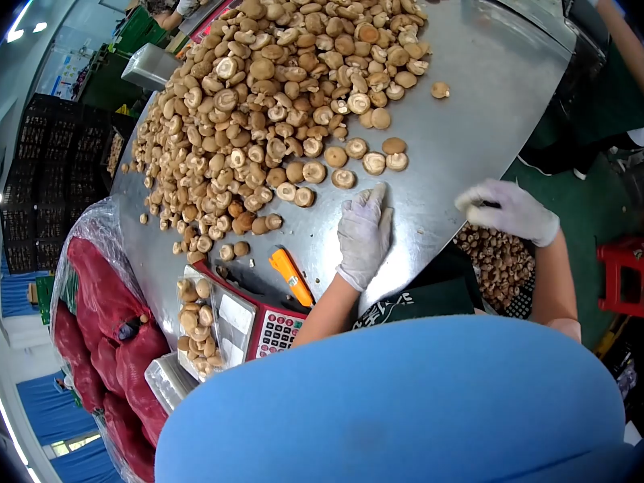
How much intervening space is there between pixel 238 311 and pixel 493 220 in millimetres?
445

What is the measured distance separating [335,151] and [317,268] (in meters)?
0.229

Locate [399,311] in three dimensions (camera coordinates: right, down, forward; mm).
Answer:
(112, 101, 334)

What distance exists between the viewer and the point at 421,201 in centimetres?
40.5

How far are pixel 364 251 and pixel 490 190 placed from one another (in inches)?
8.15

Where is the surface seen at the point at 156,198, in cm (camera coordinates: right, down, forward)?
(-54.7, -14.3, 67.9)

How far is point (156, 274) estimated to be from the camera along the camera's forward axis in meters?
0.714

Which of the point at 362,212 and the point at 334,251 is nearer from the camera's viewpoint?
the point at 362,212

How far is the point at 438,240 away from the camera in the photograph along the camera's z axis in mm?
399

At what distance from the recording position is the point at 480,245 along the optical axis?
0.936 m

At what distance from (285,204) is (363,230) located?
0.210 m

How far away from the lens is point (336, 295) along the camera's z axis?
15.29 inches

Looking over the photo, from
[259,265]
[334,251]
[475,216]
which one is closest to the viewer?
[475,216]

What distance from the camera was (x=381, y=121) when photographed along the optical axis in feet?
1.336

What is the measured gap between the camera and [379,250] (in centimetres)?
37.4

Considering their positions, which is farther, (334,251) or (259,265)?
(259,265)

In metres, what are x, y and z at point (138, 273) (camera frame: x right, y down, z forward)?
(-0.727, 0.124, 0.779)

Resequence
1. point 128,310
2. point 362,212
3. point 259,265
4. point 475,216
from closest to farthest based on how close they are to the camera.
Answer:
point 475,216, point 362,212, point 259,265, point 128,310

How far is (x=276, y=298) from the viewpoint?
1.710 ft

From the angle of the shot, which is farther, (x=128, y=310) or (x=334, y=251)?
(x=128, y=310)

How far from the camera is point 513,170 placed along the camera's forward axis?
2.908ft

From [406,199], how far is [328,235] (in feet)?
0.534

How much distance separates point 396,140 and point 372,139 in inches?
2.37
